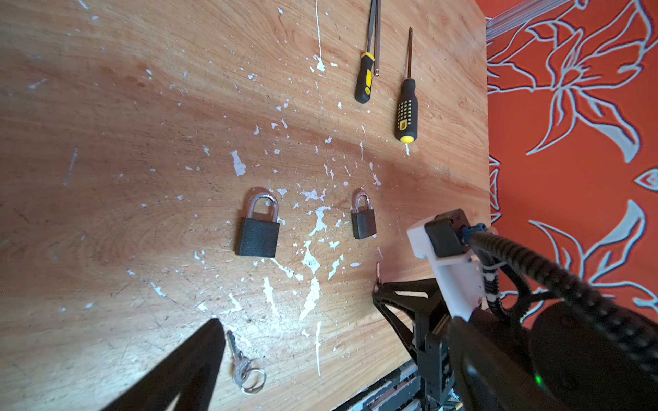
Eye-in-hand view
1. For a two-finger grasp, how wide is the small dark padlock near (257, 233)?
3.2cm
2. How far does the small key near (241, 361) sit from the screwdriver near (407, 101)?
34.0cm
3. closer to camera: the screwdriver near (407, 101) or the small dark padlock near (257, 233)?
the small dark padlock
